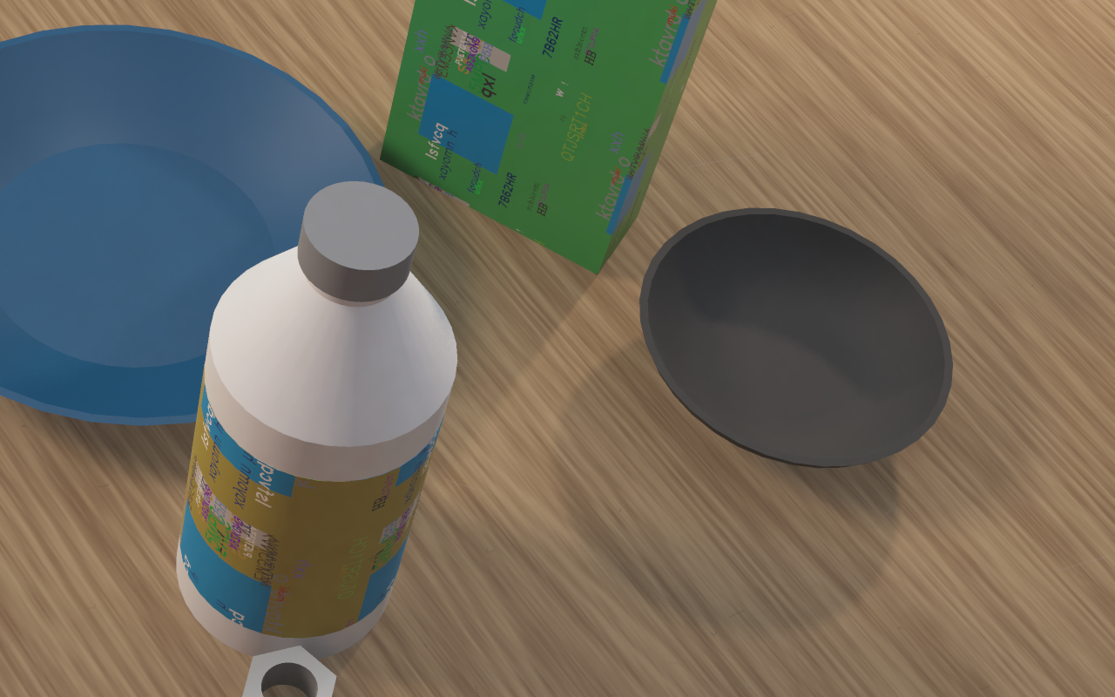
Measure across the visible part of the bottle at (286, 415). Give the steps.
Real span: about 6.7 cm
Edges: (198, 401), (436, 439)
Span in the image = sqrt((436 - 198)^2 + (439 - 401)^2) = 241 px
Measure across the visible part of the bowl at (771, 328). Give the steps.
Real span: about 11.3 cm
Edges: (645, 274), (945, 403)
Span in the image = sqrt((945 - 645)^2 + (403 - 274)^2) = 327 px
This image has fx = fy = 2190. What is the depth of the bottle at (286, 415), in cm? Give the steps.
Depth = focal length * real span / span in the image = 2190 * 6.7 / 241 = 60.9 cm
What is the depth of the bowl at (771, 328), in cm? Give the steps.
Depth = focal length * real span / span in the image = 2190 * 11.3 / 327 = 75.7 cm
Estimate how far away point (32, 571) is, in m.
0.671
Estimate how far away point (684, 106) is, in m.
0.858
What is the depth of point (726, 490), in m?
0.747
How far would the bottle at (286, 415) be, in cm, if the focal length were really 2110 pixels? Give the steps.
Depth = focal length * real span / span in the image = 2110 * 6.7 / 241 = 58.7 cm
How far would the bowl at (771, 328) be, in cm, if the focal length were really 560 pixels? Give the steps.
Depth = focal length * real span / span in the image = 560 * 11.3 / 327 = 19.4 cm
